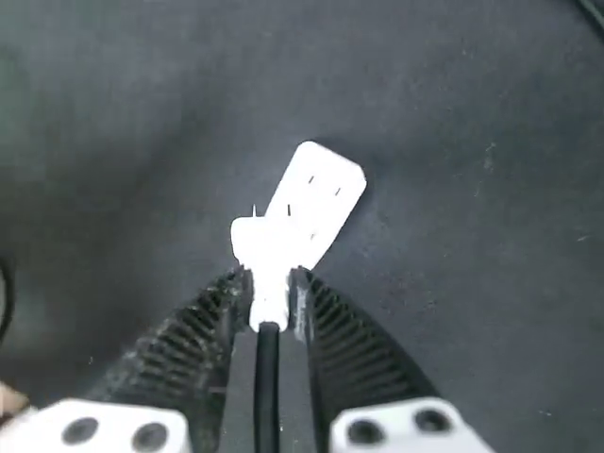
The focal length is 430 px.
Operator: How far away from the viewer does the white two-prong plug at <260, 240> sit? Roughly is fine. Spell it out.
Robot: One hundred thirty-nine millimetres.
Operator: Tell me the distance from the camera to pixel <41, 112>. Roughly is fine. Spell it out.
Robot: One hundred eighty-four millimetres.
Operator: Checking: how far is pixel <41, 112> from the white two-prong plug at <260, 240>? Roughly is fine. Spell it out.
Robot: One hundred twenty millimetres.
Operator: Work out how far pixel <54, 199> is from the camera's viewpoint. Roughly is fine. Spell it out.
Robot: Two hundred one millimetres.
Operator: is pixel <28, 439> more distant from the lens than pixel <252, 147>
Reply YES or NO.
Robot: NO.
